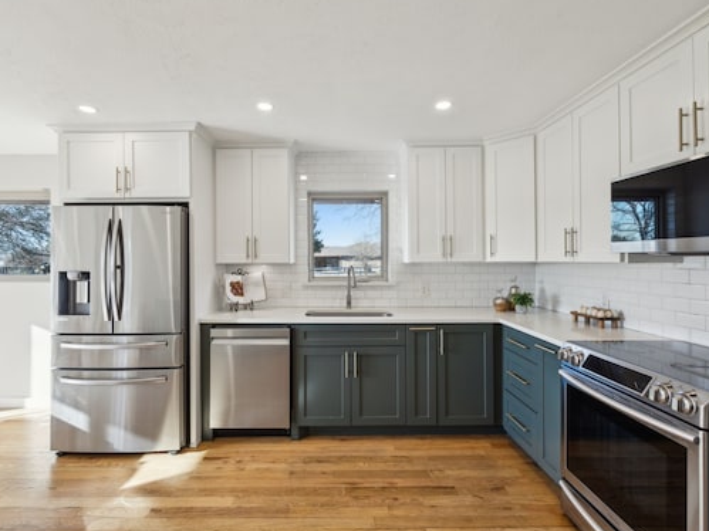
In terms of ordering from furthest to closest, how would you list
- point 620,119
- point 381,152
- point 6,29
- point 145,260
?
point 381,152, point 145,260, point 620,119, point 6,29

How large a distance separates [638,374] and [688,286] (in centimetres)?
97

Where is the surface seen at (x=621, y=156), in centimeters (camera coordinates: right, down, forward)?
(142, -58, 233)

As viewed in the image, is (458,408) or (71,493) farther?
(458,408)

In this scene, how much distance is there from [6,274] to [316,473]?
11.4 feet

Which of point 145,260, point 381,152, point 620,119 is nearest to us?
point 620,119

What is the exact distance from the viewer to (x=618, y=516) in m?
1.83

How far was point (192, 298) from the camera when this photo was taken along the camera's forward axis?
10.3 feet

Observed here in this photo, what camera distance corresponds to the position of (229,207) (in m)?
3.56

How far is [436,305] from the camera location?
3.94 metres

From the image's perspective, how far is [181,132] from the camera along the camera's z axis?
309 centimetres

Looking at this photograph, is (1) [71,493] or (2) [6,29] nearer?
(2) [6,29]

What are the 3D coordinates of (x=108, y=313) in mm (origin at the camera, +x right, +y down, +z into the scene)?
(-1719, 331, 2943)

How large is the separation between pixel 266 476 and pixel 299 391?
666 mm

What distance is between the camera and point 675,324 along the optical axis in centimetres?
241

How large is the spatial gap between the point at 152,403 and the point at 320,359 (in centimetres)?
122

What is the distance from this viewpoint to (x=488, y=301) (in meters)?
3.92

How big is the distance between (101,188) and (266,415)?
2.09m

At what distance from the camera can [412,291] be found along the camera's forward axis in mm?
3950

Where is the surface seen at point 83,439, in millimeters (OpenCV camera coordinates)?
(-1903, 1217, 2956)

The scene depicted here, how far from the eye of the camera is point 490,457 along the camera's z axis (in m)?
2.97

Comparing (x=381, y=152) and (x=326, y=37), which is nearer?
(x=326, y=37)

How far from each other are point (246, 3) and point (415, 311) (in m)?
2.62
